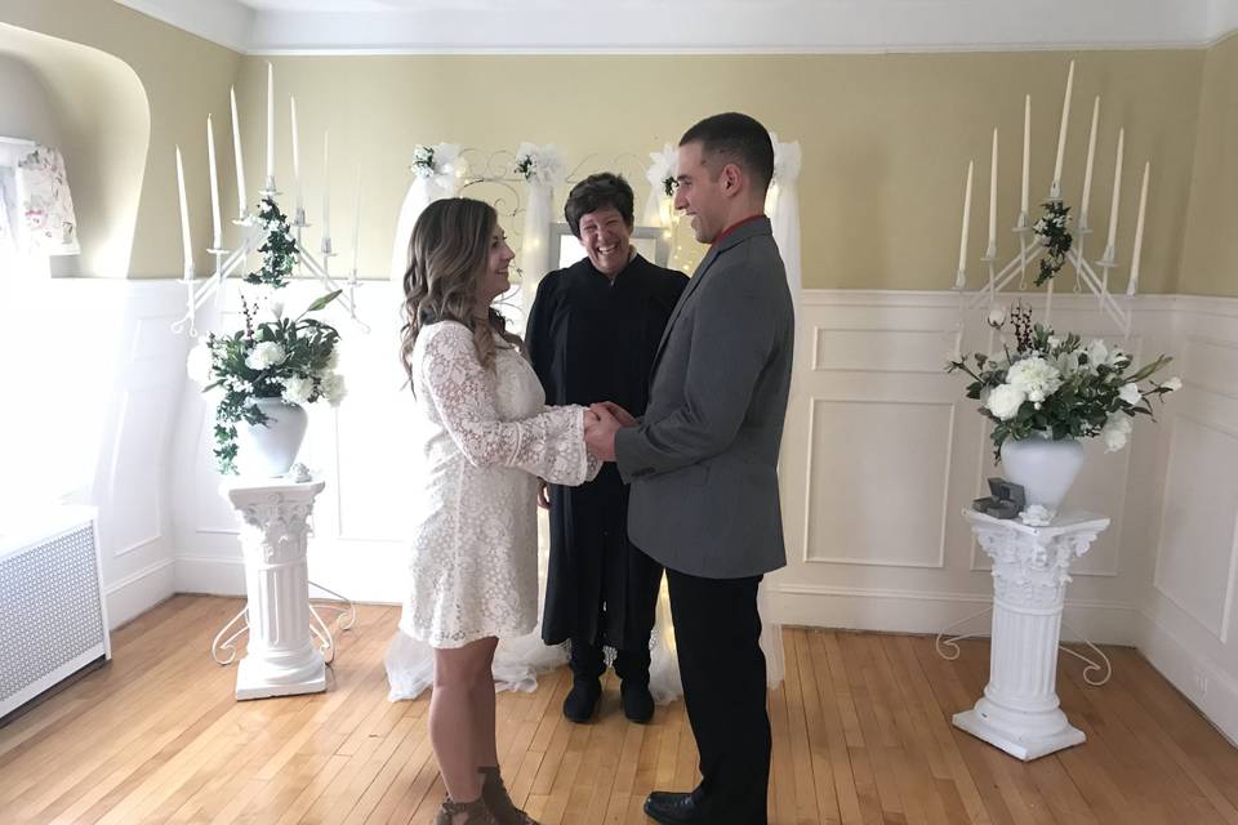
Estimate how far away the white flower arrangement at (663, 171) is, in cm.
313.5
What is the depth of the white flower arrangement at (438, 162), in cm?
318.2
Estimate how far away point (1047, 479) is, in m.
2.812
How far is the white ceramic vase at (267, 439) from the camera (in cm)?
305.5
